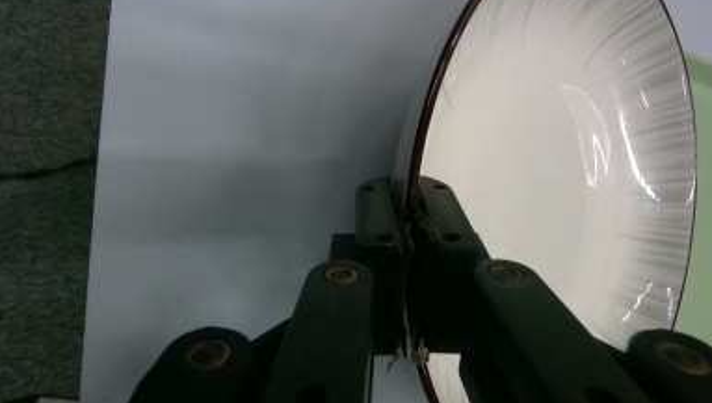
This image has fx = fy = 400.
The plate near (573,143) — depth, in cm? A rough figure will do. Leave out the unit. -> 19
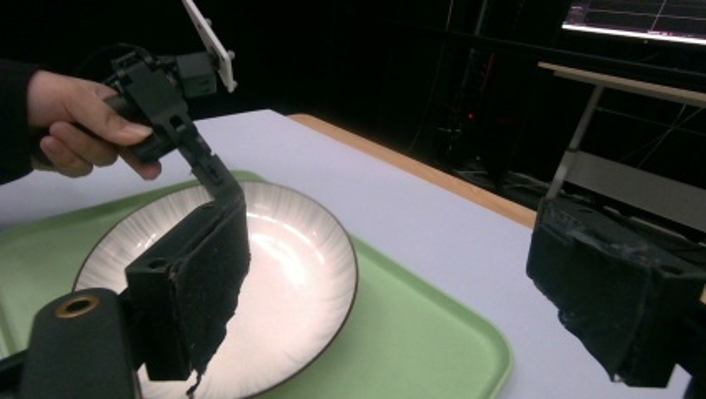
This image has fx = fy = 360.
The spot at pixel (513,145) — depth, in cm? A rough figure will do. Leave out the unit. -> 200
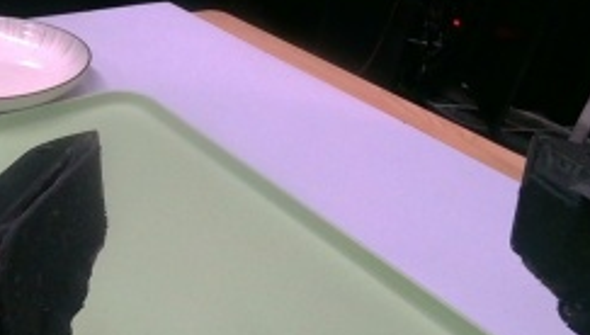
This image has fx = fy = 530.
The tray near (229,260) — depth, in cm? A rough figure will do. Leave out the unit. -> 33
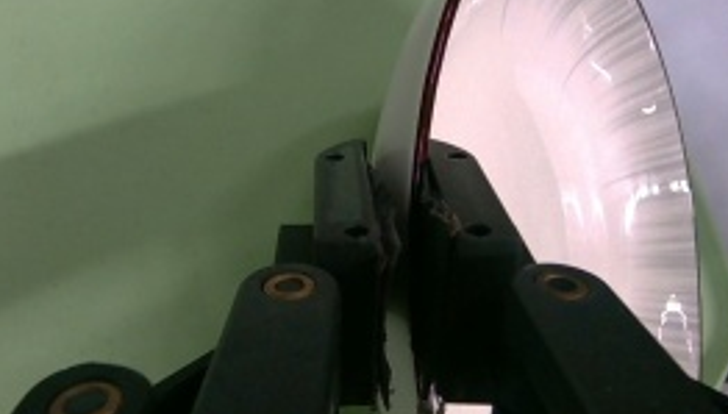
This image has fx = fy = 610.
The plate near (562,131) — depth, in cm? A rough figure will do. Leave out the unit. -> 21
